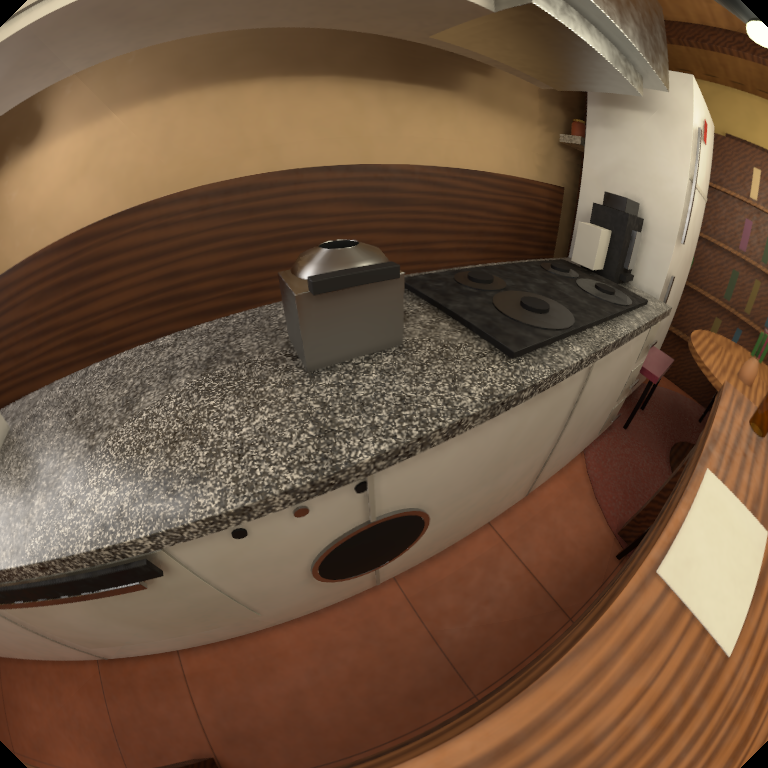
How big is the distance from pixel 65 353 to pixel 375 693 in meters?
1.799

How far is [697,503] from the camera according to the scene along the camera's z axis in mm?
363

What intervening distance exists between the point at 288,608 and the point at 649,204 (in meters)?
2.498

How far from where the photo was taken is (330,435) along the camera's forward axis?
552mm

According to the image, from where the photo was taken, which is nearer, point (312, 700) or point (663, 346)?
point (312, 700)

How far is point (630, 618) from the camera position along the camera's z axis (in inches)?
10.01

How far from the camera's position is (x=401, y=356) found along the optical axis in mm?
748

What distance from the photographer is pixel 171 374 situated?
0.703 m

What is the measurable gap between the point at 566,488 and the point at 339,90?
218.2 centimetres

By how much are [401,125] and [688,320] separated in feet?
8.976

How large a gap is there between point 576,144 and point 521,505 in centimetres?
224.5

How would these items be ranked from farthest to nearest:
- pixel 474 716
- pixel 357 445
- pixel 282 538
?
pixel 282 538
pixel 357 445
pixel 474 716

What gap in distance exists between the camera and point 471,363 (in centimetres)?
72.5

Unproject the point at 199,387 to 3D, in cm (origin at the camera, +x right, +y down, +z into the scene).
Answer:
(-43.6, 0.8, 66.0)

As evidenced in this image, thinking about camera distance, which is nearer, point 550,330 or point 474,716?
point 474,716

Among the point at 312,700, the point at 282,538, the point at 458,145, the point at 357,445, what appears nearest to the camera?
the point at 357,445

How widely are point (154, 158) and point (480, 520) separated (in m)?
1.974

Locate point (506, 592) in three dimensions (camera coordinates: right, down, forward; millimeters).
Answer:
(502, 855, 1032)

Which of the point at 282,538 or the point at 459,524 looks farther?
the point at 459,524

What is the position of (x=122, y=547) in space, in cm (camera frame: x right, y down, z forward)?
(-43.7, 27.3, 34.9)

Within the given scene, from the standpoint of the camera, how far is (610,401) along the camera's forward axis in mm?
1354

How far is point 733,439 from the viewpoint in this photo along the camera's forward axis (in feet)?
1.530

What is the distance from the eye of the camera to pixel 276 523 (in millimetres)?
546
